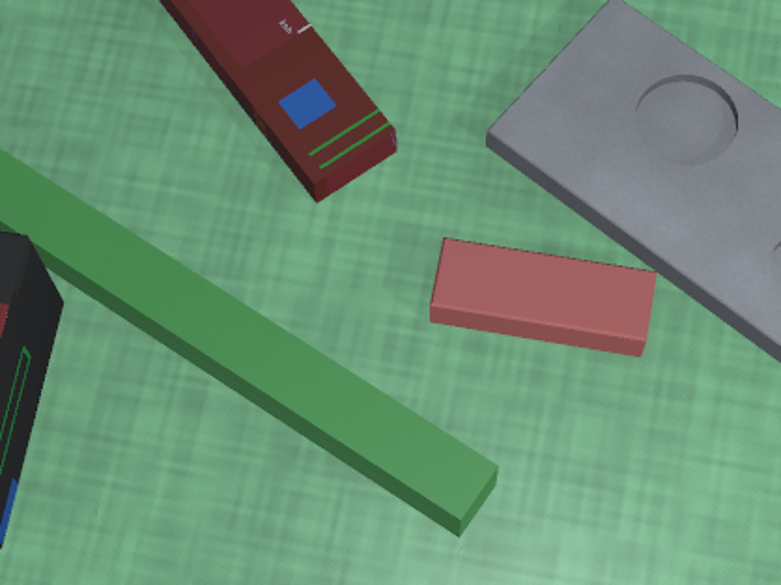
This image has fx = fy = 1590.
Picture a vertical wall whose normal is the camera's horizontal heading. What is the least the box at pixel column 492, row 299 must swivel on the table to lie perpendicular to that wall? About 76°.
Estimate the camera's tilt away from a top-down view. About 24°.
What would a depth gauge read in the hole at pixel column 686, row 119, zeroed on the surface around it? About 0.004 m.
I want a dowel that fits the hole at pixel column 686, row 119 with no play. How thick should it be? About 0.030 m.
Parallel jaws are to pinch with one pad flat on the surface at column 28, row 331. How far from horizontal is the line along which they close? About 0°.
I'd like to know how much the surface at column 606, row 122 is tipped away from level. About 0°.
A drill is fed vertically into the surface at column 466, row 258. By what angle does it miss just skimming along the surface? About 90°.
